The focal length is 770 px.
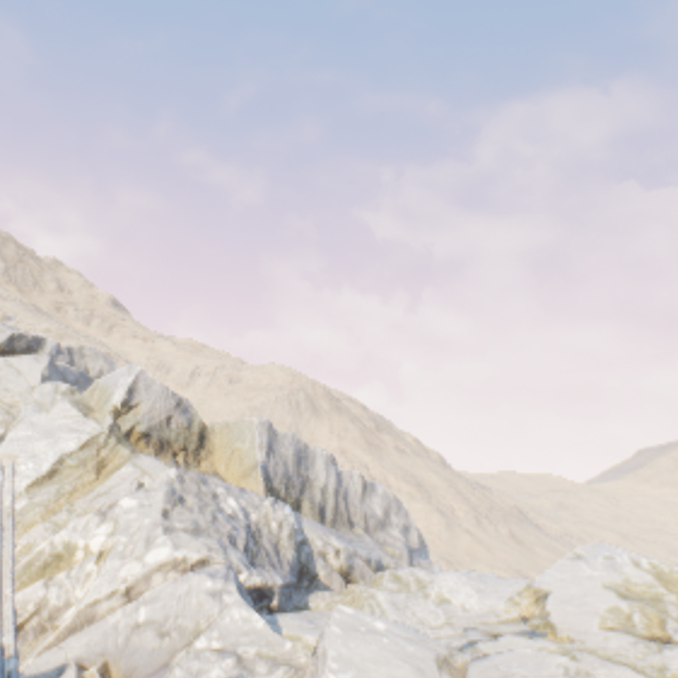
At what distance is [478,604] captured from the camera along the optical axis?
24.9 meters

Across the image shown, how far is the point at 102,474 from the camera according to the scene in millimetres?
32746

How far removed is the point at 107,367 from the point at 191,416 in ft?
62.9

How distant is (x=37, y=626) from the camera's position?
22.8m

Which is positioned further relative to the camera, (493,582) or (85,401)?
(85,401)

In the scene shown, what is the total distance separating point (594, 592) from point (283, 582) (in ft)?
30.9

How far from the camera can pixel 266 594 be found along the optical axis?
25.6 meters

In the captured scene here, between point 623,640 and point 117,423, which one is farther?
point 117,423

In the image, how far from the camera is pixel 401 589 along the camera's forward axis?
2824cm

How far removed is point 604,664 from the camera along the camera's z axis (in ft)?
62.6

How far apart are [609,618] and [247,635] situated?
8.92 meters

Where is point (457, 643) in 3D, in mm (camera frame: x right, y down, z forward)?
(2728, 7487, 21634)

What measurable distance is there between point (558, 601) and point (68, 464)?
64.2 feet

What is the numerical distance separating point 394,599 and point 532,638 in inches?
235

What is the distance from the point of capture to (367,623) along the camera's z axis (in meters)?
18.8

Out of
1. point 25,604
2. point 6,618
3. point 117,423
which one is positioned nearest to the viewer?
point 6,618

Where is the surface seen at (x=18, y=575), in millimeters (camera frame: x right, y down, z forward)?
(-10231, 7258, 24362)

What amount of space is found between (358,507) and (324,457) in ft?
10.4

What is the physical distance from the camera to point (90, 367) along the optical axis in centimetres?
5167

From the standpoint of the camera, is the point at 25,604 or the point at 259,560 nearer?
the point at 25,604

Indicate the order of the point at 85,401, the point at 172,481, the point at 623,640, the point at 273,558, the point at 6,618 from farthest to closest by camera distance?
the point at 85,401
the point at 273,558
the point at 172,481
the point at 623,640
the point at 6,618

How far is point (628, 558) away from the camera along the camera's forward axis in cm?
2517

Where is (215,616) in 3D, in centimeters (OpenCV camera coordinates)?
(-328, 674, 2025)
